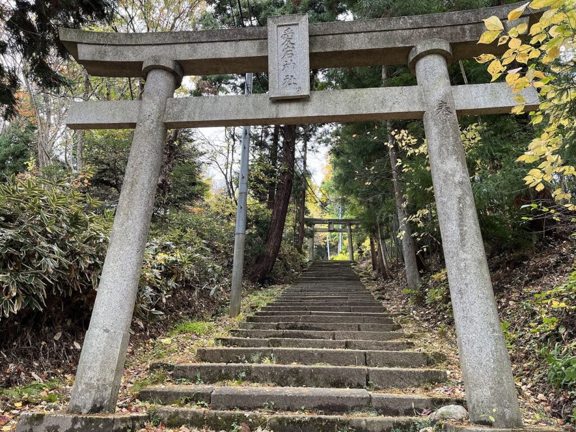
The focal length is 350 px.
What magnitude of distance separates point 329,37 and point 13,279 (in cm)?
423

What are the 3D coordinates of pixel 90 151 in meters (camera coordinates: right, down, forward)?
(-5.19, -1.70, 9.20)

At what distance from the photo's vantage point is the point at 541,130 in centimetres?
440

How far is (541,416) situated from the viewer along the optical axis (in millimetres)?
3018

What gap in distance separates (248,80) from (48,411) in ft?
21.9

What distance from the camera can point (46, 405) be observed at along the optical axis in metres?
3.26

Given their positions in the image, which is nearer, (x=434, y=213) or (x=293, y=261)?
(x=434, y=213)

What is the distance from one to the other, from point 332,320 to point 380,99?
4077 millimetres

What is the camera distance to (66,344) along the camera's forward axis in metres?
4.12

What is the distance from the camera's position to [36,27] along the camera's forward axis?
15.9 feet

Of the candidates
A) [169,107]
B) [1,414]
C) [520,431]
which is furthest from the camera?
[169,107]

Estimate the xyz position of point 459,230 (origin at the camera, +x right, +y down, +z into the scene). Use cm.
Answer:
(155, 13, 317)

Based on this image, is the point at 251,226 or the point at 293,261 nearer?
the point at 251,226

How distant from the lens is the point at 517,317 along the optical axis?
4.66 metres

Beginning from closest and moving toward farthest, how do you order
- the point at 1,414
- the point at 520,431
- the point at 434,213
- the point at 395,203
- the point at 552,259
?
the point at 520,431, the point at 1,414, the point at 552,259, the point at 434,213, the point at 395,203

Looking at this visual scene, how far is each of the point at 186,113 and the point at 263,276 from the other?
7368mm

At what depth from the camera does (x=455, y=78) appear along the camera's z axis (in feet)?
22.4

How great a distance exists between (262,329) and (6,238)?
12.6ft

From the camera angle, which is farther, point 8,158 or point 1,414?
point 8,158

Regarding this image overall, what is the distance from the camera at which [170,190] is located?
9.62 m

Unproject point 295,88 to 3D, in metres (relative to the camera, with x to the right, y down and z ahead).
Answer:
(0.08, -1.39, 3.81)

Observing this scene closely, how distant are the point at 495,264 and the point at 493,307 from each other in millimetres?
3825

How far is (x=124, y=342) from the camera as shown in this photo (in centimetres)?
326
